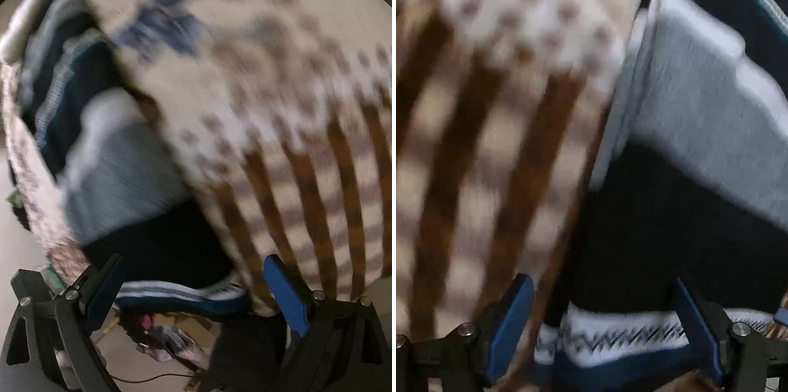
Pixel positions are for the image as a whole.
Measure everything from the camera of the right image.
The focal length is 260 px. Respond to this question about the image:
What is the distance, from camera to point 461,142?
0.303 ft

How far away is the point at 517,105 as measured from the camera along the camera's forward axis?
99mm

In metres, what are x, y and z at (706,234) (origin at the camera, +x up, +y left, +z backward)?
(-0.023, -0.069, -0.144)

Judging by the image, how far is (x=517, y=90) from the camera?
99 mm

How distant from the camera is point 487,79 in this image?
91mm

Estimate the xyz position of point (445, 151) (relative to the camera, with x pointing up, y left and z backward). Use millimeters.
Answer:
(19, 59, -90)

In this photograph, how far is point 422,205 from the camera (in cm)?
8.9

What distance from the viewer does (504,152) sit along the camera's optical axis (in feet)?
0.33

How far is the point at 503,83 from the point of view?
95mm

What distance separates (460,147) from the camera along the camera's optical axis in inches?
3.64

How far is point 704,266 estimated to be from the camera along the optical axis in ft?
0.48

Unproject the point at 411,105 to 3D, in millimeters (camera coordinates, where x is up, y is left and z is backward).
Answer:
(37, 73, -80)
